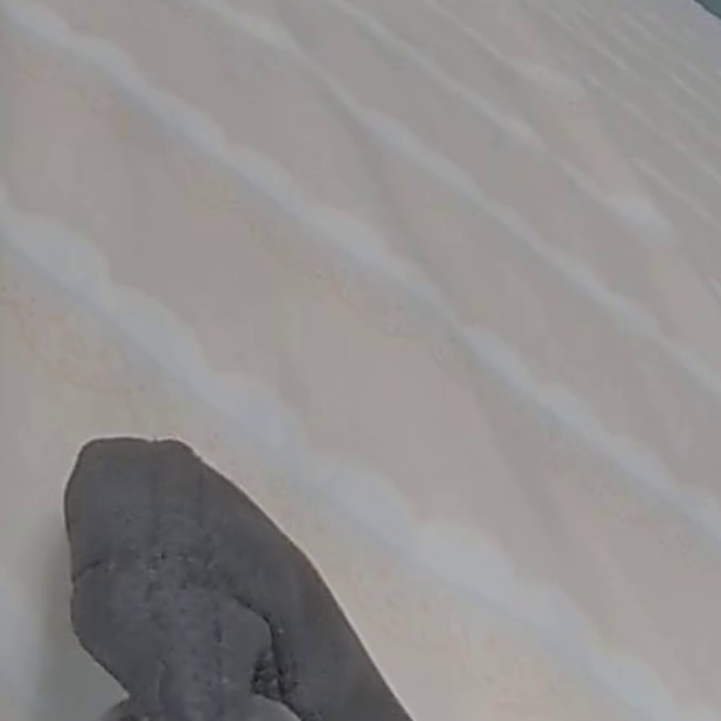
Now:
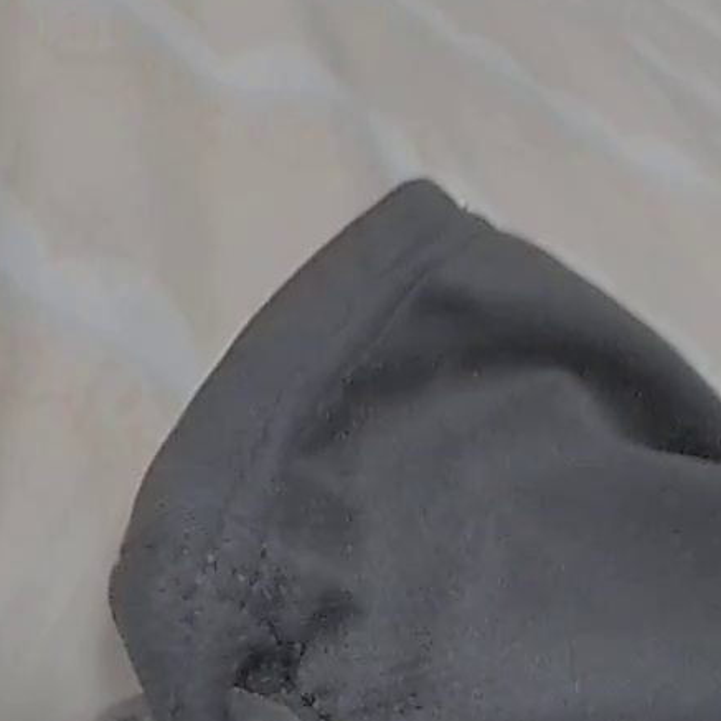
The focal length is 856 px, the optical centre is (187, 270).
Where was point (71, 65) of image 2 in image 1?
out of view
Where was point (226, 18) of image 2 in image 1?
out of view
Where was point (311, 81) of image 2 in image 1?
out of view
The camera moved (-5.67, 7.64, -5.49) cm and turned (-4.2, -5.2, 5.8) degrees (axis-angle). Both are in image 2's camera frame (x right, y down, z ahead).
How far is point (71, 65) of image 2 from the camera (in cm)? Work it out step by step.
In image 1: out of view, so can't triangulate
Depth by eye ≈ 18.0 cm
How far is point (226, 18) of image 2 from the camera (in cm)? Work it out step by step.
In image 1: out of view, so can't triangulate
Depth by eye ≈ 20.7 cm
